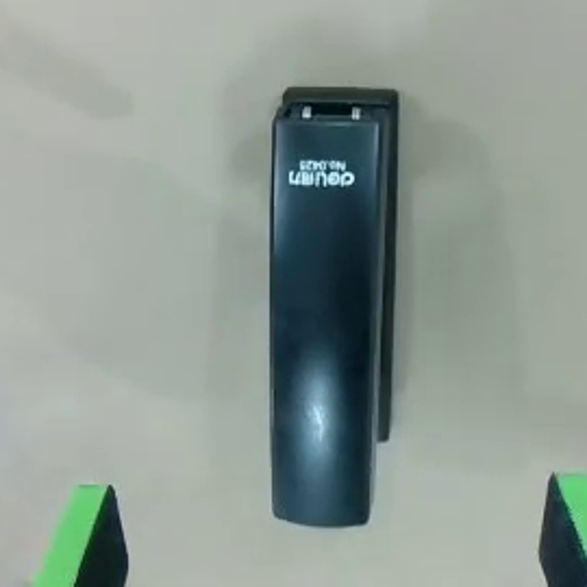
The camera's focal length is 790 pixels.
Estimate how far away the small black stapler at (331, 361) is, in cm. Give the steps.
Actual size ≈ 12.1 cm
Edges: (328, 527), (336, 88)
Size in pixels = √((336 − 328)² + (527 − 88)²) = 439 px
Depth = focal length × actual size / size in pixels = 790 × 12.1 / 439 = 21.8 cm
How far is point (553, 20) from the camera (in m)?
0.203
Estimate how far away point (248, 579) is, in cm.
31.4
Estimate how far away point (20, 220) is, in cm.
25.3
